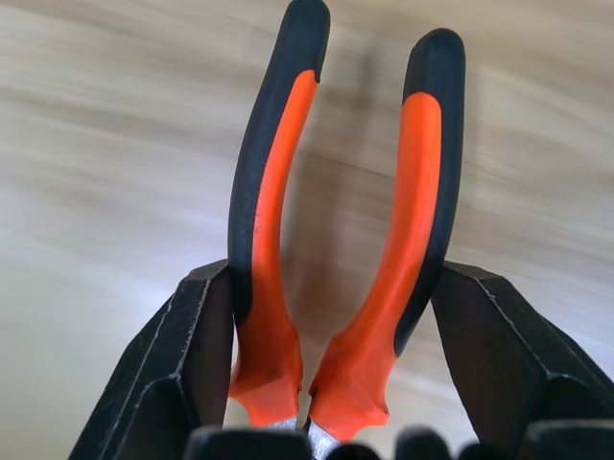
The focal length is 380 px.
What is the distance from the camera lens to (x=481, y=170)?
0.390 feet

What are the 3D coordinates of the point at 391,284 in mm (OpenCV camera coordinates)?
(20, 12, 85)

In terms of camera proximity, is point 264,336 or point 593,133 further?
point 593,133

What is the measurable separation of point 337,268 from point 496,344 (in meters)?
0.06

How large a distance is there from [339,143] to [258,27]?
4.8cm

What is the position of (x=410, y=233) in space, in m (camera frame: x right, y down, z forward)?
(0.024, 0.001, 0.085)

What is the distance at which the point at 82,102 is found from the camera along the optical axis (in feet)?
0.43

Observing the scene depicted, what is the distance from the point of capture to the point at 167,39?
0.13m

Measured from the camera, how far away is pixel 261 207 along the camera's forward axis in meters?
0.09

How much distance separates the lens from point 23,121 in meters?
0.13

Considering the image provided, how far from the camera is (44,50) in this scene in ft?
0.44

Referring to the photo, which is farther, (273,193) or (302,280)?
(302,280)

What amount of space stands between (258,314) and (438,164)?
0.176ft

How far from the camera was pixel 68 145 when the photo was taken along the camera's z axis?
131 millimetres

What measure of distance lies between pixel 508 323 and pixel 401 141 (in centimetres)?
4.8

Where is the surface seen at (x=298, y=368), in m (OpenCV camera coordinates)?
(-0.001, 0.034, 0.093)

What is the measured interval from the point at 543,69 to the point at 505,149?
0.093ft

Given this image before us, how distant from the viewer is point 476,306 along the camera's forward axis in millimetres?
78

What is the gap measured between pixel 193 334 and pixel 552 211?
0.368 ft

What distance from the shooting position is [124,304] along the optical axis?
0.412 feet
